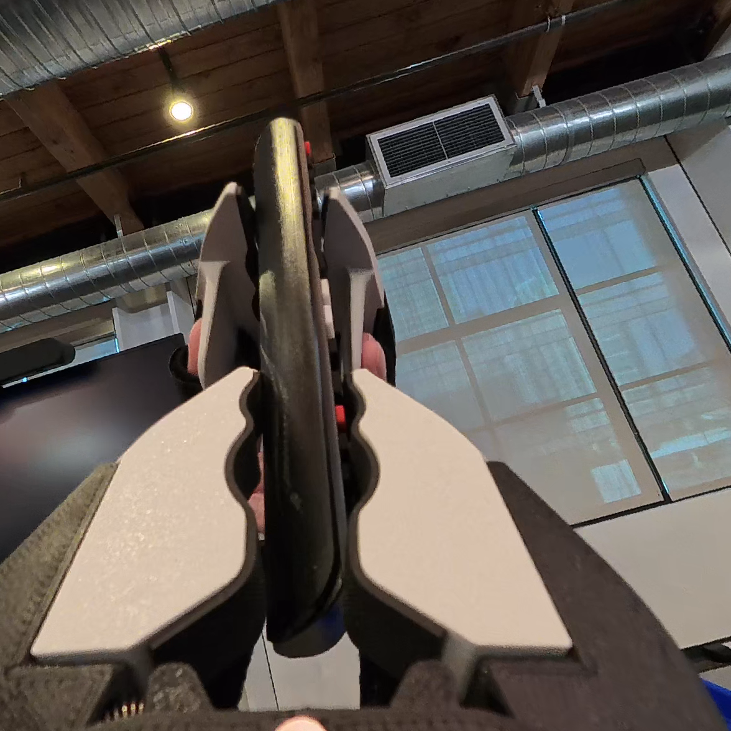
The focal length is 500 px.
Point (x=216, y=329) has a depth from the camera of 7.2 in.
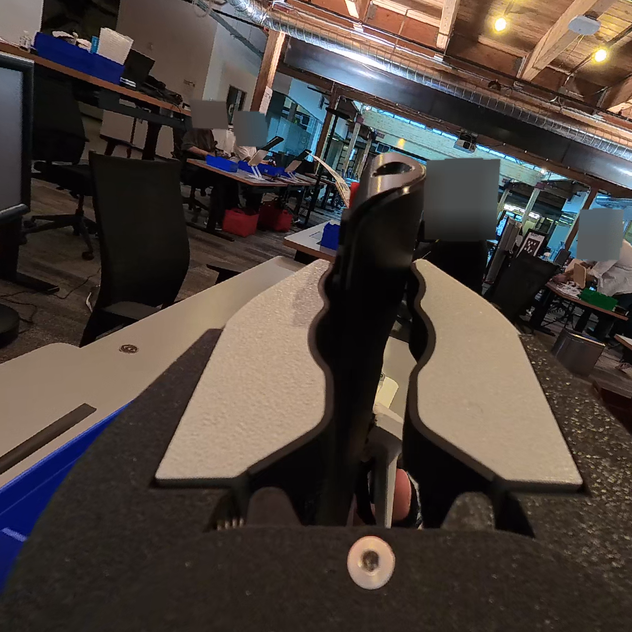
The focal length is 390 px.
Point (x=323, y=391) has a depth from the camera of 3.1 in.
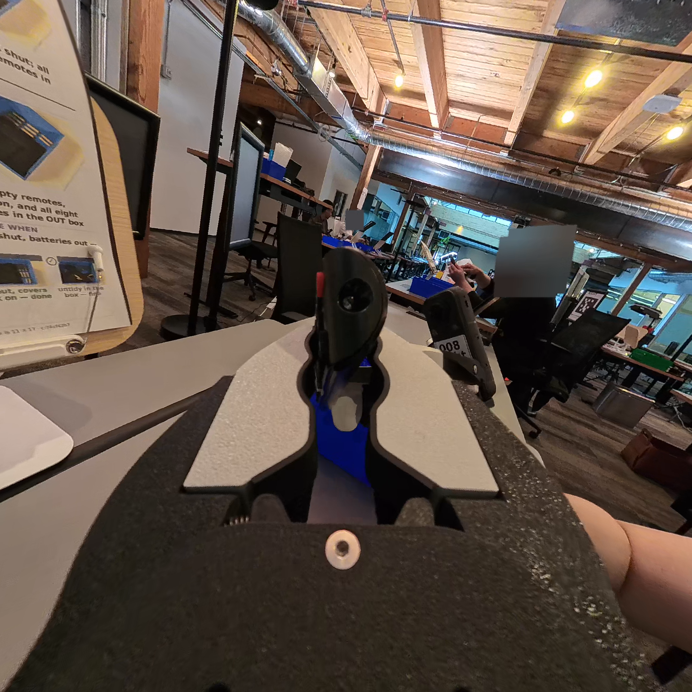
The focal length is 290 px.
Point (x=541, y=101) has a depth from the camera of 159.0 in.
